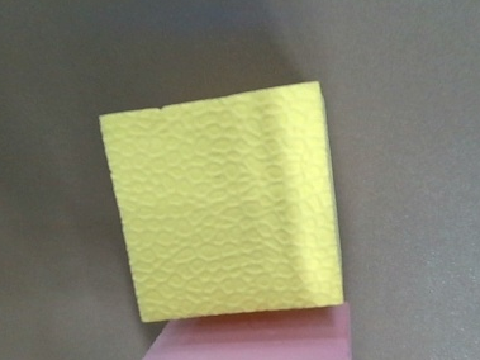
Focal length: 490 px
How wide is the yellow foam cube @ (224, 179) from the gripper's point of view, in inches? I'd put it at 2.3 in.
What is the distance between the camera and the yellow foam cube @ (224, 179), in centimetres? Roughly 12.8 cm.
